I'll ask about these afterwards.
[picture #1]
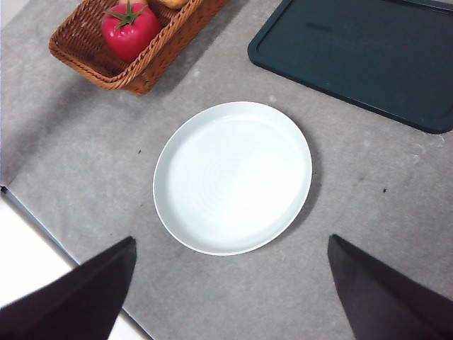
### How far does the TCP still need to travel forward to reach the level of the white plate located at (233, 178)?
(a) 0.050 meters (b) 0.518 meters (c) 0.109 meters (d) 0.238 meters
(d) 0.238 meters

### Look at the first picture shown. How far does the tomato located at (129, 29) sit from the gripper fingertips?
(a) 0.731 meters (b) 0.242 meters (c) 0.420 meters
(c) 0.420 meters

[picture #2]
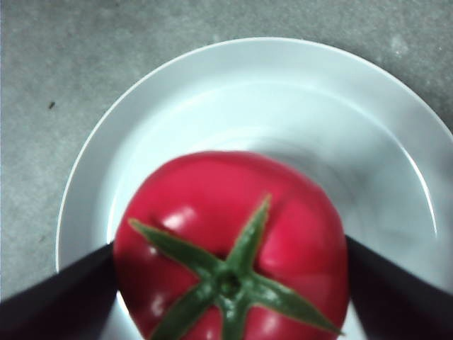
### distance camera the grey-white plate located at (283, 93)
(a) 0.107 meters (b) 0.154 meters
(b) 0.154 meters

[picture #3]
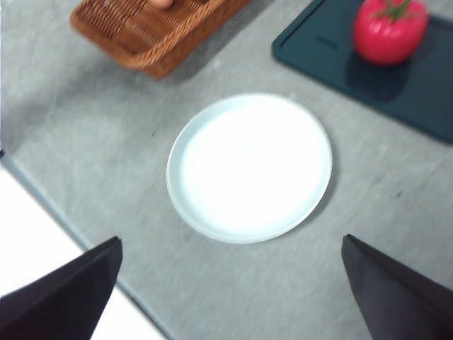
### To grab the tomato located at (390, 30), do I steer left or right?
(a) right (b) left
(a) right

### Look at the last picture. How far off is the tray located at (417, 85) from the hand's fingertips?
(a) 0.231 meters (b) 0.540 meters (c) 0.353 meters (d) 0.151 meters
(c) 0.353 meters

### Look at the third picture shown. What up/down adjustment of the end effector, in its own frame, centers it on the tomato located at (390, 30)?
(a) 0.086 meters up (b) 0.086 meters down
(a) 0.086 meters up

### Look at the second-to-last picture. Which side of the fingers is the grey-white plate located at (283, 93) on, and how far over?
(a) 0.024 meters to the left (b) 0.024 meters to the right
(b) 0.024 meters to the right

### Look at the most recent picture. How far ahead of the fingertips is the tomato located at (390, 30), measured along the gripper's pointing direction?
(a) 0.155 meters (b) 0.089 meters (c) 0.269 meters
(c) 0.269 meters

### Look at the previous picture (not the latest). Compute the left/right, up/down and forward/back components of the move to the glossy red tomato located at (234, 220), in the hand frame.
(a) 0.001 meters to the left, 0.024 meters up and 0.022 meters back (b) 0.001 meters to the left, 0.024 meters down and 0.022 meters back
(a) 0.001 meters to the left, 0.024 meters up and 0.022 meters back

